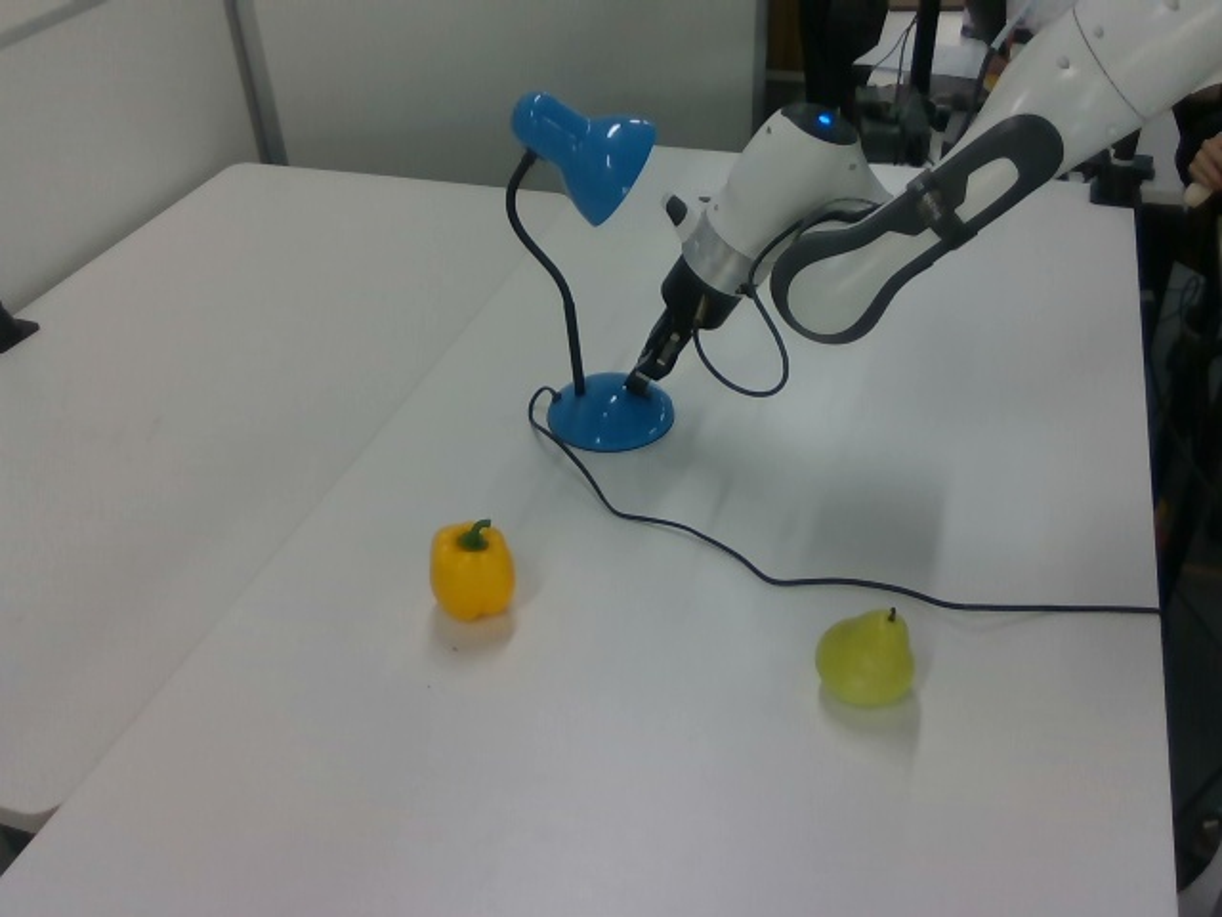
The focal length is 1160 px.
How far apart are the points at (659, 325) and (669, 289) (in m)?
0.047
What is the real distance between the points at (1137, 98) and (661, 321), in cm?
47.4
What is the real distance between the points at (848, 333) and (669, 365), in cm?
21.7
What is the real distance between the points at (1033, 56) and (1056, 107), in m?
0.048
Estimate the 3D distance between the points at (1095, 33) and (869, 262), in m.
0.233
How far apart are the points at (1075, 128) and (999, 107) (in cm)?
5.9
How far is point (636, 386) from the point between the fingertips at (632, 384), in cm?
1.7
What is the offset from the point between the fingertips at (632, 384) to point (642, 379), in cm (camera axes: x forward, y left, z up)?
-2.6, -1.0, 0.4
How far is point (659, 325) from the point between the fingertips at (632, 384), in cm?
10.1
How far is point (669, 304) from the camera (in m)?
1.145
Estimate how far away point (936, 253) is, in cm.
94.1
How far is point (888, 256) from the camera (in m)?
0.949
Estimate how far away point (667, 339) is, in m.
1.156
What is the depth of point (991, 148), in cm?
89.3
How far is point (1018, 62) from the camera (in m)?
0.913
